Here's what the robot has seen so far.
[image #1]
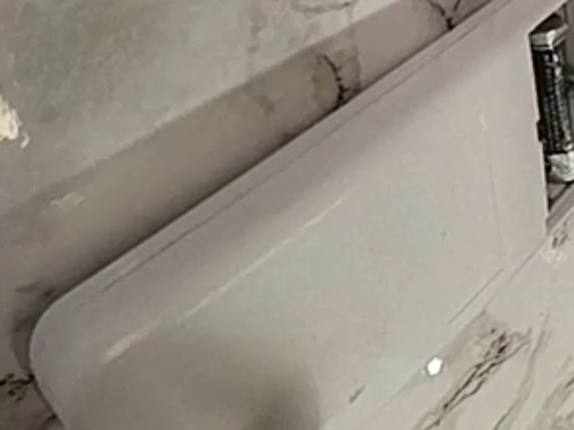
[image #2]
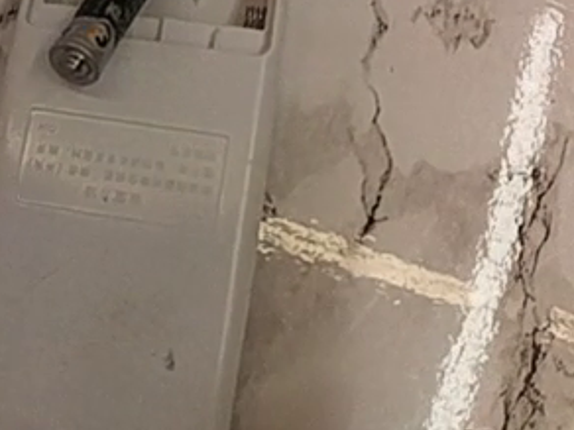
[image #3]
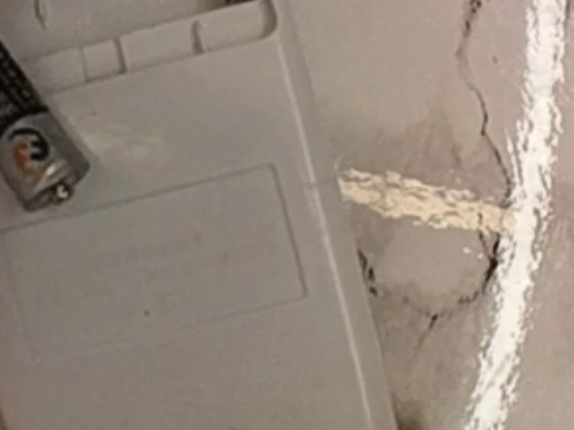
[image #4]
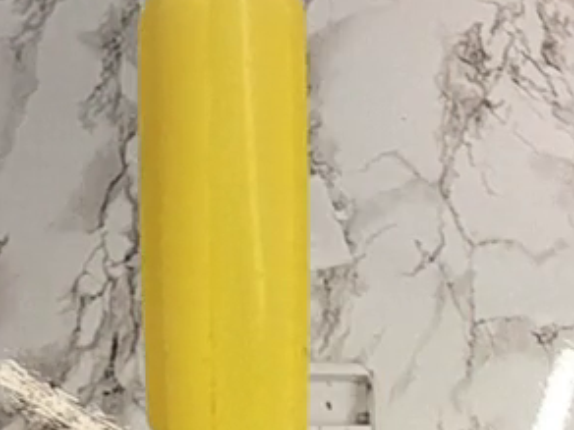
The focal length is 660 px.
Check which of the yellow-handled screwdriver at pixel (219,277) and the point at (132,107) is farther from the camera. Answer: The point at (132,107).
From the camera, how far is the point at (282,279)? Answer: 0.068 m.
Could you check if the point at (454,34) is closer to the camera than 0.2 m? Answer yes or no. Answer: No.
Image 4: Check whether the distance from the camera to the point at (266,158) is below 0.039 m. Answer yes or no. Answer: No.
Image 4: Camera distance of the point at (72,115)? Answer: 0.335 m.
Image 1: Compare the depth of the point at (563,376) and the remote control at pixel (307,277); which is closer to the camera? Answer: The remote control at pixel (307,277).
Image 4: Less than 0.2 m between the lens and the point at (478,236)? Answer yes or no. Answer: No.
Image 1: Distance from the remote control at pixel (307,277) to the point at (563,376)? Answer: 0.162 m.
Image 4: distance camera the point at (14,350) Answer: 0.273 m.
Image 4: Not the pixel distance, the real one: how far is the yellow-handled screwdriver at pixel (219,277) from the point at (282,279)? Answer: 0.007 m.
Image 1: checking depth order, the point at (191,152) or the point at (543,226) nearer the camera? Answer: The point at (191,152).
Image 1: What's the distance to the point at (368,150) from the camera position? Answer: 0.097 m.
